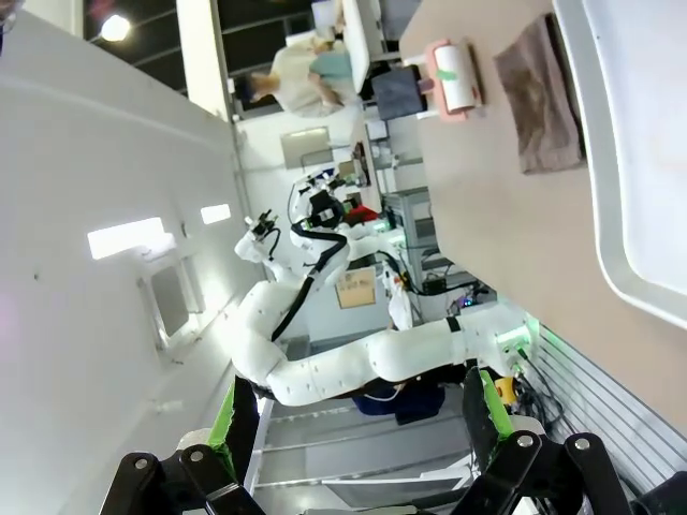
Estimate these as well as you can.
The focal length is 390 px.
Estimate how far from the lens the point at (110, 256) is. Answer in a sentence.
It's 2.24 m away.
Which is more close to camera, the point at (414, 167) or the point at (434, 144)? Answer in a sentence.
It's the point at (434, 144).
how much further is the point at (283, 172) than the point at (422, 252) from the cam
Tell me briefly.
Something like 2.94 m.
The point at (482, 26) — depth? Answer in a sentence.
The camera is 0.48 m from the point at (482, 26).
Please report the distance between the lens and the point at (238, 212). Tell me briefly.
Close to 5.20 m.
